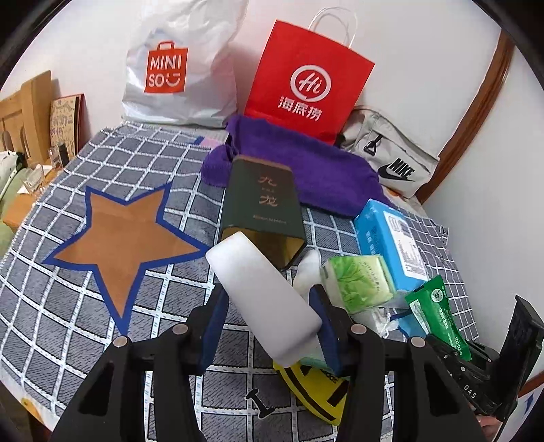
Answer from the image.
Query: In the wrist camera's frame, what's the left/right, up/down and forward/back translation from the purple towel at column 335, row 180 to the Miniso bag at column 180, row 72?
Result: left by 28.8 cm / up by 16.1 cm / back by 15.8 cm
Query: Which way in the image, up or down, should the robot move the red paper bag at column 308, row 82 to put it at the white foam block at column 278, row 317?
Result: down
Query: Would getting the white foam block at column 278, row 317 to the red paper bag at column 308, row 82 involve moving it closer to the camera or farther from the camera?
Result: farther
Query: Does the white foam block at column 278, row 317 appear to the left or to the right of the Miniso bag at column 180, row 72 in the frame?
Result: right
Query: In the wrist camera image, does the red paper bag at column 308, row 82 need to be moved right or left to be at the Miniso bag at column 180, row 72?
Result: left
